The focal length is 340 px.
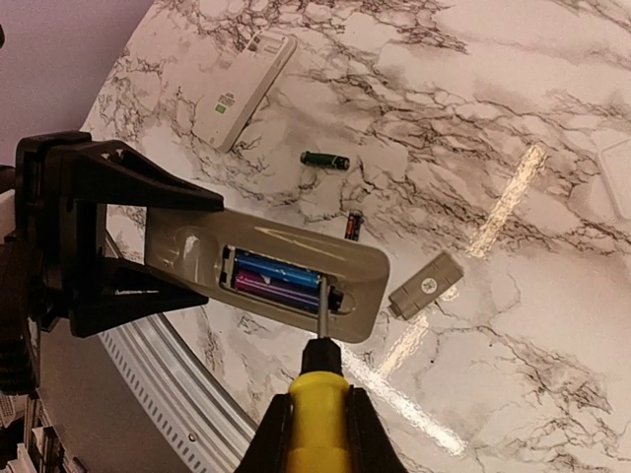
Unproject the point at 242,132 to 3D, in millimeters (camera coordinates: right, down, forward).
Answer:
(-67, -103, 331)

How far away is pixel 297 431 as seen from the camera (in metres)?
0.08

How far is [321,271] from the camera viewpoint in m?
0.15

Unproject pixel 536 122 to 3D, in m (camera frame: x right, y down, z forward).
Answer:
(0.174, -0.084, 0.208)

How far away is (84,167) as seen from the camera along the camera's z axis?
0.408 ft

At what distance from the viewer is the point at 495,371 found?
0.21 metres

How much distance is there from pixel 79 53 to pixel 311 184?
547 millimetres

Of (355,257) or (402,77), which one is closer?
(355,257)

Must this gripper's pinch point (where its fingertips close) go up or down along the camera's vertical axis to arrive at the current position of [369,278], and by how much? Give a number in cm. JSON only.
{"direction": "up", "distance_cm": 3.2}

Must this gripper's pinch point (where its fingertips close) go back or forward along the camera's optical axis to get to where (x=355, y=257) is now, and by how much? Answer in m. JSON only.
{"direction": "forward", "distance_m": 0.055}

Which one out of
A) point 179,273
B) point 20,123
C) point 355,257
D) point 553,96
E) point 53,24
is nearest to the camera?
point 355,257

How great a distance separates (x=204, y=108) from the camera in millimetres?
338

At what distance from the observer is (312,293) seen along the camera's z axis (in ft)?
0.51

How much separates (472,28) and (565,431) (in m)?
0.34

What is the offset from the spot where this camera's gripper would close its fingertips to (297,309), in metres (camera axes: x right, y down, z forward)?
(-0.007, -0.015, 0.064)

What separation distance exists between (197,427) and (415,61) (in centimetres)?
42.4

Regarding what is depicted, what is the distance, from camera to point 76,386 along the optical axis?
0.46 meters

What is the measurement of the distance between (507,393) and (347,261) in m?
0.17

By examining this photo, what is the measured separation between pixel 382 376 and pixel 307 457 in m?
0.20

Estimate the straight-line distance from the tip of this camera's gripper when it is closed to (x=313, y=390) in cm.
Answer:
1.2

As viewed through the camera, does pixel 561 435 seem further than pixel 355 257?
Yes

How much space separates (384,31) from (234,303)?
26.9 centimetres

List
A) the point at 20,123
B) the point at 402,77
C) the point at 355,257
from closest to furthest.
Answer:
the point at 355,257 < the point at 402,77 < the point at 20,123

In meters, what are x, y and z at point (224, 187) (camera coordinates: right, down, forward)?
(-0.084, -0.047, 0.333)

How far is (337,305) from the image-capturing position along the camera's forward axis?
152 millimetres

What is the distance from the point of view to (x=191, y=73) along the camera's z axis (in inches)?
15.12

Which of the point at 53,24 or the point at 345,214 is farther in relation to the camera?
the point at 53,24
